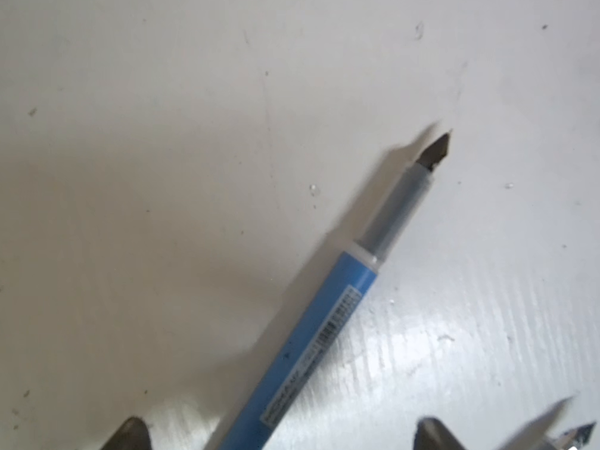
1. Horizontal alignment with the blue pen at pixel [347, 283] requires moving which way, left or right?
right
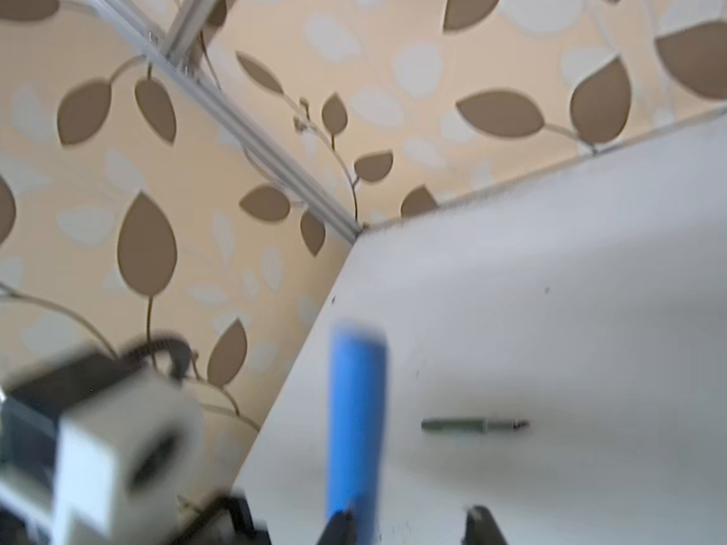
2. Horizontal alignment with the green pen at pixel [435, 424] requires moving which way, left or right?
right
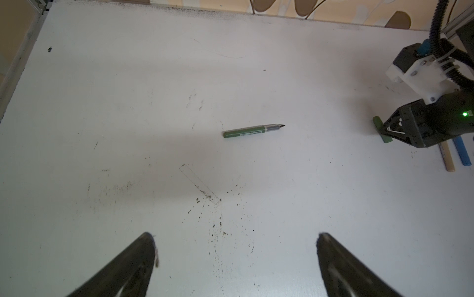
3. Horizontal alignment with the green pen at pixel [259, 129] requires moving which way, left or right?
right
